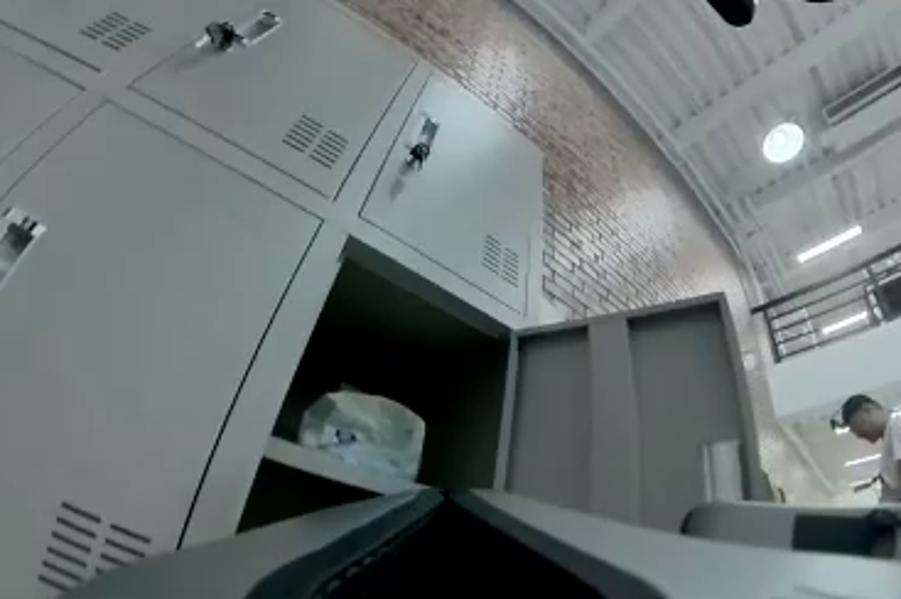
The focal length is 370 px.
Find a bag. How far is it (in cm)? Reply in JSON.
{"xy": [364, 435], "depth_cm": 38.7}
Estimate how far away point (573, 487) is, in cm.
32.2
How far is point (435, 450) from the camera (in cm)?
45.8
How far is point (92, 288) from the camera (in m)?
0.227
